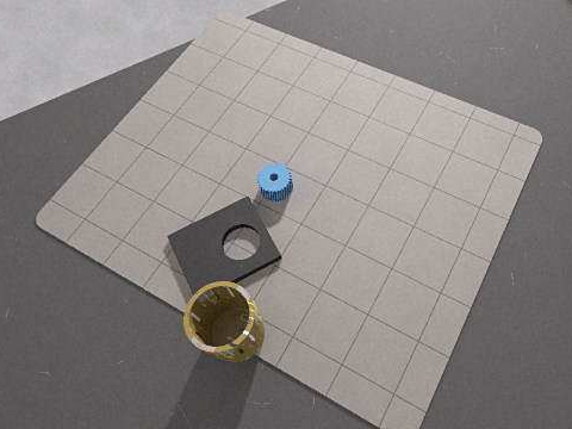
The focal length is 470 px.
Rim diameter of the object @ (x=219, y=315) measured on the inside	1.8 inches
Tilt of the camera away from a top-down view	27°
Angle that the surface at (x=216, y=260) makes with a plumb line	90°
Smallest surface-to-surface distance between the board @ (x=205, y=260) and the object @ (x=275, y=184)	0.5 inches
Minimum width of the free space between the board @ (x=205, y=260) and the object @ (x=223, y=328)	0.7 inches
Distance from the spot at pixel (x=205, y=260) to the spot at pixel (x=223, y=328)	2.6 inches
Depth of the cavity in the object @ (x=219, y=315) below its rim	2.2 inches
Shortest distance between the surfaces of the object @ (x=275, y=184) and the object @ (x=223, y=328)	4.2 inches
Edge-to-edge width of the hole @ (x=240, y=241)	1.4 inches
